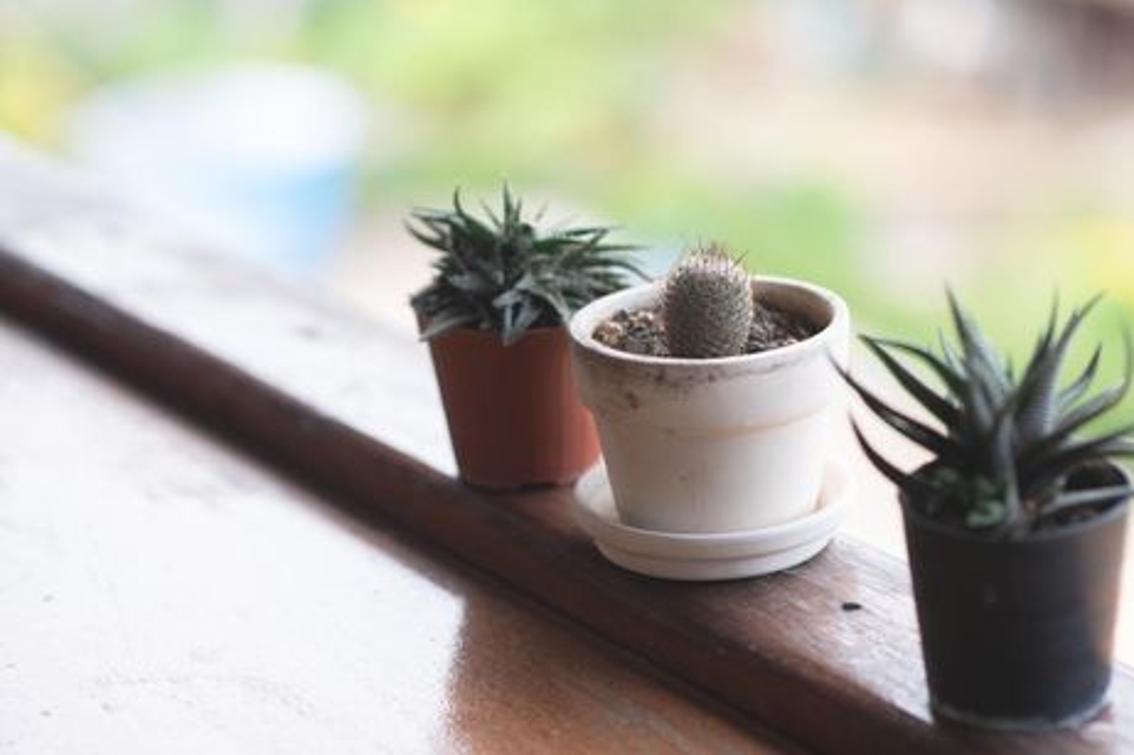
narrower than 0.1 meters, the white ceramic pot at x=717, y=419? yes
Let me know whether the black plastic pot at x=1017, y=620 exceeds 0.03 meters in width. yes
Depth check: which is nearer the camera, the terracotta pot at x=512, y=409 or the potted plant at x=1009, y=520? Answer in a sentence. The potted plant is the nearer one.
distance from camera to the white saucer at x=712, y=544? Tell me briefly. 0.923 meters.
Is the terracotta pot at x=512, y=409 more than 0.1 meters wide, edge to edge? no
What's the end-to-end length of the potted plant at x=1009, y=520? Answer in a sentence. It's about 0.123 meters long.
